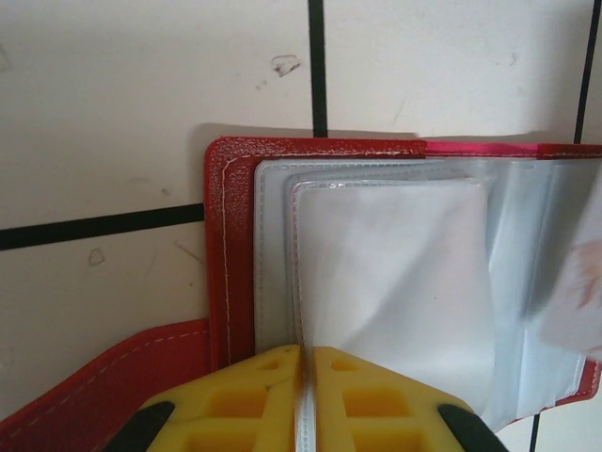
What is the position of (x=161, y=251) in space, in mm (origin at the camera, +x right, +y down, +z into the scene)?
(-30, 5, 80)

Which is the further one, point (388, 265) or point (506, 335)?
point (506, 335)

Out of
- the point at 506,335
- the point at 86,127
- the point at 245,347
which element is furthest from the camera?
the point at 506,335

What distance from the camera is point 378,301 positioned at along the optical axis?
9.7 cm

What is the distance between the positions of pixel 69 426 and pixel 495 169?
0.124 metres

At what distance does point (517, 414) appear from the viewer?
5.51 inches

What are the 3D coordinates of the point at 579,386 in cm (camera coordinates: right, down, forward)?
(11.5, 6.5, 15.1)

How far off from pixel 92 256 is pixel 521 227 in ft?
0.392

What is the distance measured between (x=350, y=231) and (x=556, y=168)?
77 mm

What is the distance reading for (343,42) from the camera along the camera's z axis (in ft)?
0.281

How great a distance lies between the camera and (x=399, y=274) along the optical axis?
0.321ft

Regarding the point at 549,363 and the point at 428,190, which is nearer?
the point at 428,190

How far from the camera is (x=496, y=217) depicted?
0.364ft

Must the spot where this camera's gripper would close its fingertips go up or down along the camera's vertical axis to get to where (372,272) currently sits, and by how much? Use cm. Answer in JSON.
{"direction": "up", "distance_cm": 2.3}

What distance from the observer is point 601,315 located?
11.0cm

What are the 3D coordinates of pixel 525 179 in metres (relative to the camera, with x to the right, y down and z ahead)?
(0.069, -0.015, 0.113)

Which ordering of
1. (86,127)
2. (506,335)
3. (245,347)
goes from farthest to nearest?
(506,335) > (245,347) > (86,127)

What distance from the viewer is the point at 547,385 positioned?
0.141 metres

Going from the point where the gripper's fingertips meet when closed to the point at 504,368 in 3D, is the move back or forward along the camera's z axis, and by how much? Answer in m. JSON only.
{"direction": "forward", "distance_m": 0.033}

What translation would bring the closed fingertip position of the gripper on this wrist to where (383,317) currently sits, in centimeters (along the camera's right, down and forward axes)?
(2.1, -1.0, 0.5)

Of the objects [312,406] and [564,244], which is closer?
[312,406]

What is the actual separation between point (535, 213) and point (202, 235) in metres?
0.103

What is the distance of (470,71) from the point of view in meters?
0.102

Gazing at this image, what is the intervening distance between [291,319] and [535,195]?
0.087m

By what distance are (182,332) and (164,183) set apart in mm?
34

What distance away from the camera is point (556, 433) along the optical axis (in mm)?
171

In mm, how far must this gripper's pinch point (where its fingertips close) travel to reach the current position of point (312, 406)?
13
